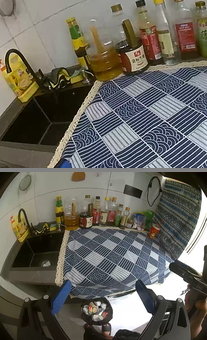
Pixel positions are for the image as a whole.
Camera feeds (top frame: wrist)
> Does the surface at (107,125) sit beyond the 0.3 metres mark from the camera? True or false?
true
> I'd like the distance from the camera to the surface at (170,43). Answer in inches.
22.7 inches
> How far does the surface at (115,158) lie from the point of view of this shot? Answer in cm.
38.3 centimetres
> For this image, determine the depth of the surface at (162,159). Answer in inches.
13.1 inches
